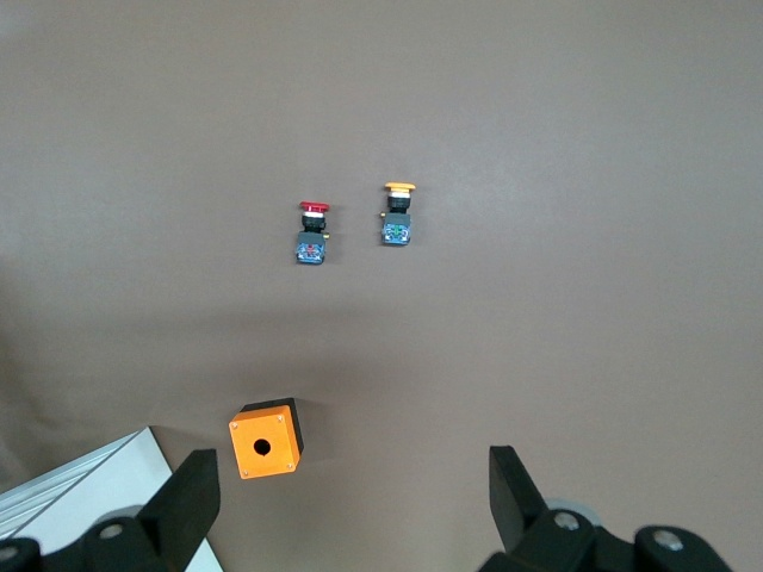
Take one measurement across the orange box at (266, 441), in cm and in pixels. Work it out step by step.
Physical size ≈ 9.4 cm
Opposite edges: (259, 403), (273, 474)
Size in the image = √((273 - 259)² + (474 - 403)²) = 72 px
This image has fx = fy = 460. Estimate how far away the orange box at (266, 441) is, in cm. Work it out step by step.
Distance from the camera = focal length · physical size / size in the image = 460 · 9.4 / 72 = 60.1 cm
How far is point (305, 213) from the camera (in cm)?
58.5
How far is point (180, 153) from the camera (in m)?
0.604
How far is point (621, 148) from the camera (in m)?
0.595
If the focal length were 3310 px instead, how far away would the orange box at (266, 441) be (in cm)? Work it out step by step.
Distance from the camera = focal length · physical size / size in the image = 3310 · 9.4 / 72 = 432.1 cm
